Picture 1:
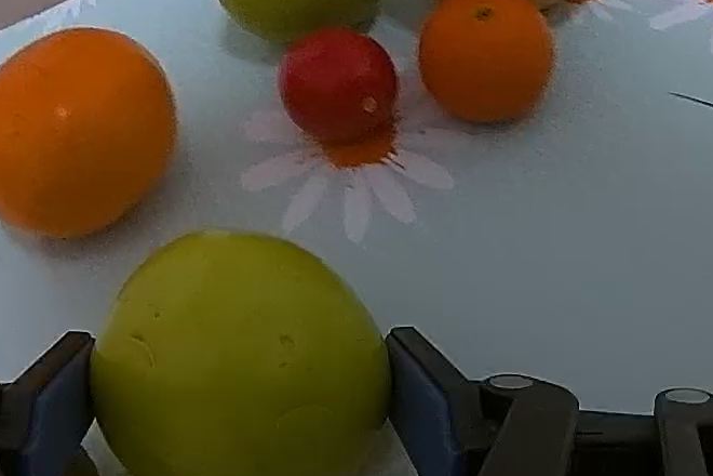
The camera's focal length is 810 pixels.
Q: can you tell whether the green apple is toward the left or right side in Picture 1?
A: left
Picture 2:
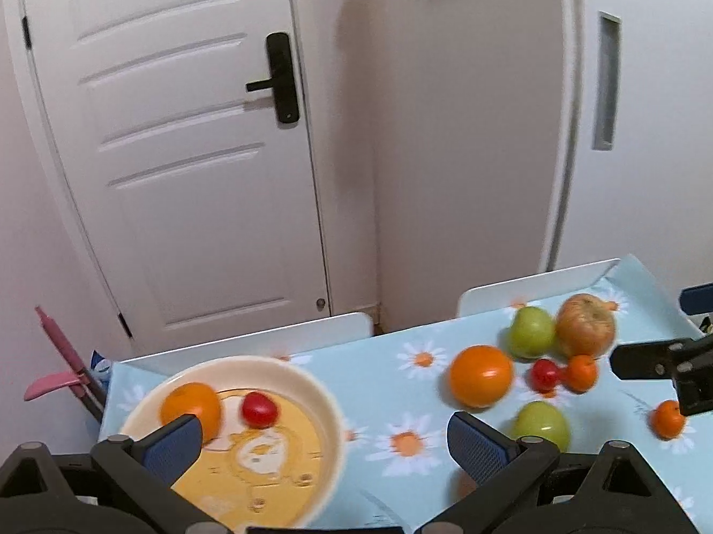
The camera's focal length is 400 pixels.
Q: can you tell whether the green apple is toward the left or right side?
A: right
